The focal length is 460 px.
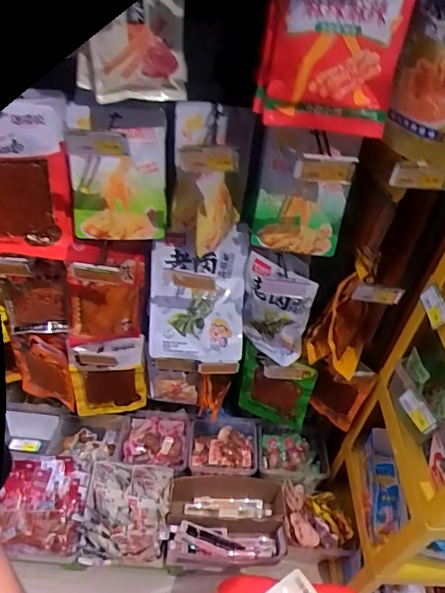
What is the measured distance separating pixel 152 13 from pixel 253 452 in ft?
3.71

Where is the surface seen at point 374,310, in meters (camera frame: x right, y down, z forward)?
(0.363, 0.032, 1.087)

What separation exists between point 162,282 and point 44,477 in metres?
0.66

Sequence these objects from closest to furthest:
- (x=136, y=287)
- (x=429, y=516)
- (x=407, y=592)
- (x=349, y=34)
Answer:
1. (x=349, y=34)
2. (x=429, y=516)
3. (x=136, y=287)
4. (x=407, y=592)

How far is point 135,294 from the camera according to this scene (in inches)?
41.13

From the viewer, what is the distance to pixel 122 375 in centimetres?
115.3

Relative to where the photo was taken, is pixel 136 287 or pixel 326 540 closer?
pixel 136 287

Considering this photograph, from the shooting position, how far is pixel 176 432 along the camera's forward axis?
54.89 inches

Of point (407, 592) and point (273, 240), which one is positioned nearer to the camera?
point (273, 240)

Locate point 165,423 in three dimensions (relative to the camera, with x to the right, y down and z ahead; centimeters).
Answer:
(-17.5, 38.9, 139.3)

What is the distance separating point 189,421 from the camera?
1.39m

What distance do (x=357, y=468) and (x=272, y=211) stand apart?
2.468ft

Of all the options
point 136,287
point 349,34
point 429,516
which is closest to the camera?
point 349,34

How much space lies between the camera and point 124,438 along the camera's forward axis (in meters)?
1.39

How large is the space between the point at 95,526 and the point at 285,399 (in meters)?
0.58

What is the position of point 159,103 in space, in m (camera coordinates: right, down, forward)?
(-0.106, -0.328, 0.774)

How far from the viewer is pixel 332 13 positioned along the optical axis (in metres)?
0.61

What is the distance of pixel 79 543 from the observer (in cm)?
113.5

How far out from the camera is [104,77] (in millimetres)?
721

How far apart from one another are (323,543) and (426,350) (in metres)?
0.62

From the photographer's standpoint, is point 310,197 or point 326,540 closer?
point 310,197

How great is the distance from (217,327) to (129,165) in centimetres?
38.3

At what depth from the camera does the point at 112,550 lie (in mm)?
1126
